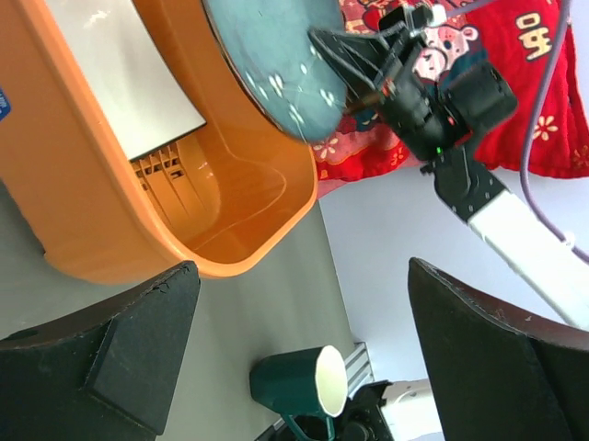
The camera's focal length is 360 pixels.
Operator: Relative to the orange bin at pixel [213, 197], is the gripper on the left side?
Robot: No.
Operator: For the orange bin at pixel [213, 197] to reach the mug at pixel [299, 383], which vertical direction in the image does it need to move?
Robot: Down.
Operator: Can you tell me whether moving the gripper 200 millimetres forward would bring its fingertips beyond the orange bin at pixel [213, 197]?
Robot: No.
